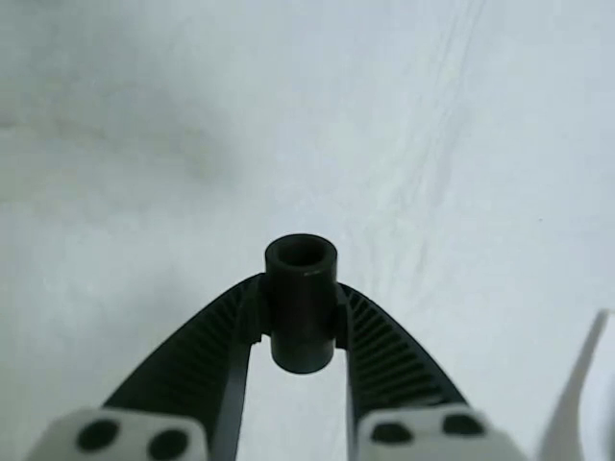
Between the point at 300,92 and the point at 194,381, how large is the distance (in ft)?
0.435

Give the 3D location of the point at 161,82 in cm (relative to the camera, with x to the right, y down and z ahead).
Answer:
(-6.3, -6.1, 17.8)

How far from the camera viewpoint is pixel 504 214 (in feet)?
0.657

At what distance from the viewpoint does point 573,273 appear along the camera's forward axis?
208mm

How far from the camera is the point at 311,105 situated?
0.607ft

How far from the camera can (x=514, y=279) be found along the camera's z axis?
0.205m

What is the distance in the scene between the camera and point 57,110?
0.576 feet

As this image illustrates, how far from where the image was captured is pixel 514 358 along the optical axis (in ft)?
0.692

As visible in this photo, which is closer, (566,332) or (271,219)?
(271,219)

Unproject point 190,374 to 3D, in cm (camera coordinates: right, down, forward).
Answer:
(-2.6, 2.9, 8.9)

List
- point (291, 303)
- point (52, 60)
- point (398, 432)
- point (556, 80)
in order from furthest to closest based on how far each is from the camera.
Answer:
point (556, 80)
point (52, 60)
point (291, 303)
point (398, 432)

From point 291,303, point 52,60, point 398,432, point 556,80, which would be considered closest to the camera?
point 398,432

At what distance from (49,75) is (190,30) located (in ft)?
0.194

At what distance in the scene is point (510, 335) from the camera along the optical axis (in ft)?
0.686

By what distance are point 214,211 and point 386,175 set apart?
3.04 inches

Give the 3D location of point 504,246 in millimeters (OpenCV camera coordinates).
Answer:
(88, 7, 202)

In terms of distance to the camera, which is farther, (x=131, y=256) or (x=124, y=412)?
(x=131, y=256)

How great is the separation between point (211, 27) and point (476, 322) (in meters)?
0.176

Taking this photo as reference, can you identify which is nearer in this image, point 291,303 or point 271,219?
point 291,303

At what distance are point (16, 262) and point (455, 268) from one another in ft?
0.627

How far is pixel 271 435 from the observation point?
20.5cm

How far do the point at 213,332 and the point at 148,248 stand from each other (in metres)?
0.097

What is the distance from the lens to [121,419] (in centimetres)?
7.4
